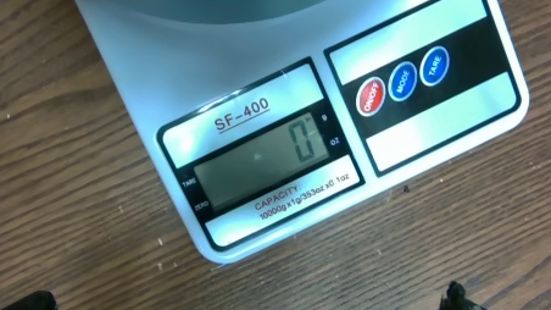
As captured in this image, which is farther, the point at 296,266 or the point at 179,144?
the point at 296,266

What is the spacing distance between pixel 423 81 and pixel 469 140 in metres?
0.032

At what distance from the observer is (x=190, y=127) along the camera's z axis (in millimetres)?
156

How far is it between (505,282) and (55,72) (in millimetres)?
224

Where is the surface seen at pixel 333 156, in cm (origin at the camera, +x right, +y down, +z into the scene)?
(2.3, 0.1, 16.3)

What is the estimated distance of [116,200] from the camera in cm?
17.2

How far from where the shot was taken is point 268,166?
0.160 m

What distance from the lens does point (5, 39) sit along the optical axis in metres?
0.171

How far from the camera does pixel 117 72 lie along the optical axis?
0.503ft

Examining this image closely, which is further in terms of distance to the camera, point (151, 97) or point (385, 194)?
point (385, 194)

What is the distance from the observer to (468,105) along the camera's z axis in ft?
0.551

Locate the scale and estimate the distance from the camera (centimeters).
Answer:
(437, 138), 16.7 centimeters

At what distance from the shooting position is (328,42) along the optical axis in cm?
16.0

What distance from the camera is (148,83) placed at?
15.4cm

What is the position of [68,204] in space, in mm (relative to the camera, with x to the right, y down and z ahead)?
(-92, 22, 170)

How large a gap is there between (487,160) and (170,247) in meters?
0.148

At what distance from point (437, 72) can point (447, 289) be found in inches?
3.79

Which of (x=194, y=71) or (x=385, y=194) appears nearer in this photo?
(x=194, y=71)
